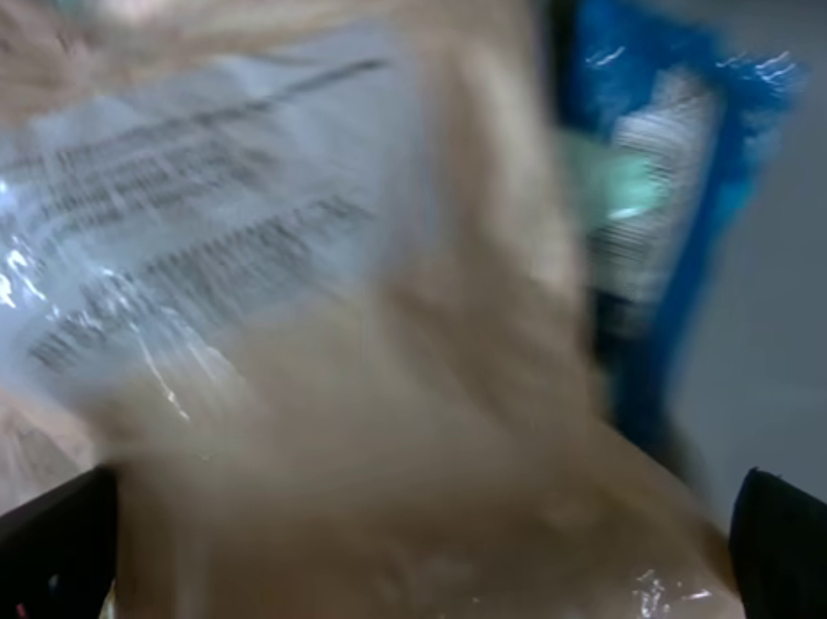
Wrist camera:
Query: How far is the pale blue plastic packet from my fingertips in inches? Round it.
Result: 4 inches
